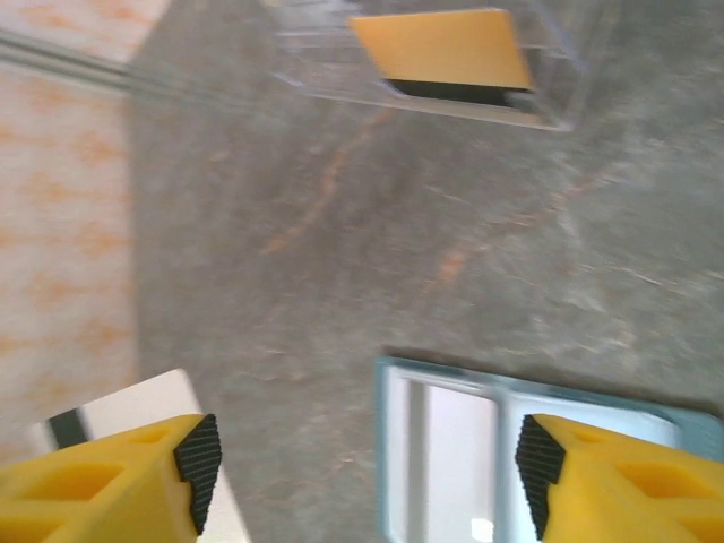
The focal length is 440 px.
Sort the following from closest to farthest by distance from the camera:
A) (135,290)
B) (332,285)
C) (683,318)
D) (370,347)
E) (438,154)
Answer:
(683,318) → (438,154) → (370,347) → (332,285) → (135,290)

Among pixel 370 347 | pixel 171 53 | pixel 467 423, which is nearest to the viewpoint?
pixel 467 423

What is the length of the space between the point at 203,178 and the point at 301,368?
0.235m

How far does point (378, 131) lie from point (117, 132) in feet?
1.944

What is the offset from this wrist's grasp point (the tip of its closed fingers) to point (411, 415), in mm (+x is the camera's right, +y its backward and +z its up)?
(23, -137, -42)

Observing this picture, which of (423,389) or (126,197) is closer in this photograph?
(423,389)

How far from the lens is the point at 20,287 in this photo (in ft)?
1.936

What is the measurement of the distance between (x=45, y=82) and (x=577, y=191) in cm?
74.6

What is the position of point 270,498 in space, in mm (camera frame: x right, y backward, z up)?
(-77, -354, -186)

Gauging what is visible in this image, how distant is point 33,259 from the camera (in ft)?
1.975

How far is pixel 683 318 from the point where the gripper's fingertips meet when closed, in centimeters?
12.6

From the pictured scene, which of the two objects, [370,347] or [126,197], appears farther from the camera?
[126,197]

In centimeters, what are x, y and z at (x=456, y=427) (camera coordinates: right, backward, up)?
(4.3, -21.0, -7.6)

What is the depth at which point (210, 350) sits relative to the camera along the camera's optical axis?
0.434 m

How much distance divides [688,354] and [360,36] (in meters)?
0.190

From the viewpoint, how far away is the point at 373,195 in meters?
0.263

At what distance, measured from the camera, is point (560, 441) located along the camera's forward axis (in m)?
0.076

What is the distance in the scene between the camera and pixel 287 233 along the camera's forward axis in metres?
0.331

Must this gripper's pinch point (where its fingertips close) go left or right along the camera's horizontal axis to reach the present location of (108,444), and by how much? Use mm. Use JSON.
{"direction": "left", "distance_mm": 45}

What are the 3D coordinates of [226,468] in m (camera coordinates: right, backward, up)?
(-0.131, -0.412, -0.189)

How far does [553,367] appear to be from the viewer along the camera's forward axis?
186mm

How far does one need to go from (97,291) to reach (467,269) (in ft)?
2.030

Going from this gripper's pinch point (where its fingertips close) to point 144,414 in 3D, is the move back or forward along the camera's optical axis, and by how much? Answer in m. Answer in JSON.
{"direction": "forward", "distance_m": 0.041}

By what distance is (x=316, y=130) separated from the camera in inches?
11.99

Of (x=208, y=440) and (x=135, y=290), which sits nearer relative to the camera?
(x=208, y=440)

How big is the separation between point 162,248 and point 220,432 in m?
0.238

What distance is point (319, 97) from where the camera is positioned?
0.987ft
